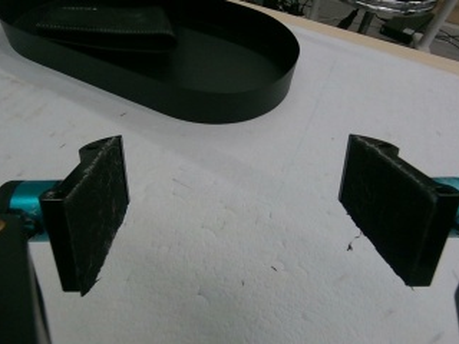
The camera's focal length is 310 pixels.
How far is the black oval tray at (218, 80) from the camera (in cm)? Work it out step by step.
Physical size ≈ 23.2 cm
Edge pixels: (35, 61), (296, 61)
Apparent size = 296 − 35 = 261 px
Distance = focal length × physical size ÷ apparent size = 310 × 23.2 ÷ 261 = 27.6 cm
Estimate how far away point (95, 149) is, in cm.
9.5
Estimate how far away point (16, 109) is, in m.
0.238
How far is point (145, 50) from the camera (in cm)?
26.8
